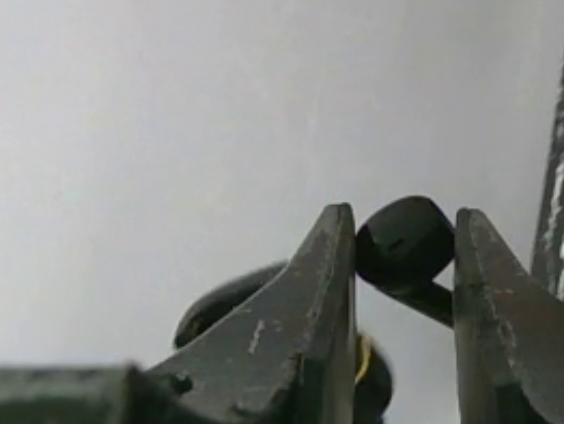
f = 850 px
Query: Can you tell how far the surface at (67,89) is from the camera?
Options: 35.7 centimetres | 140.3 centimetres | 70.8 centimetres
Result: 70.8 centimetres
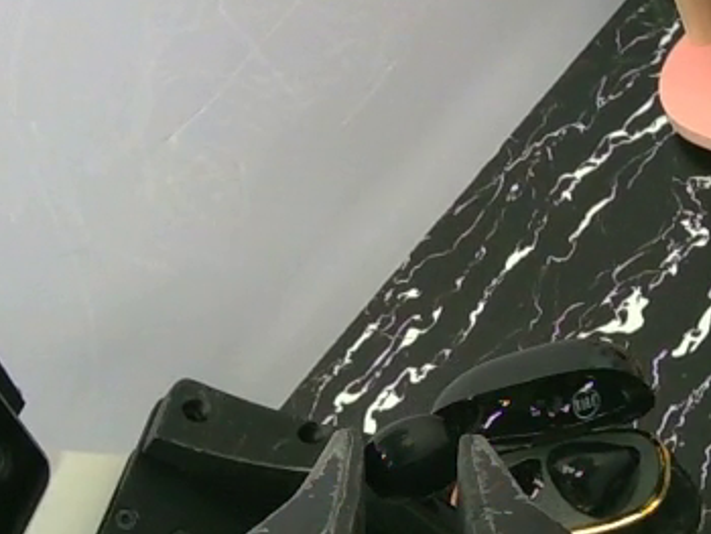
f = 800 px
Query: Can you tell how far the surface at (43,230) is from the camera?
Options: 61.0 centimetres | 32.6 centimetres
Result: 61.0 centimetres
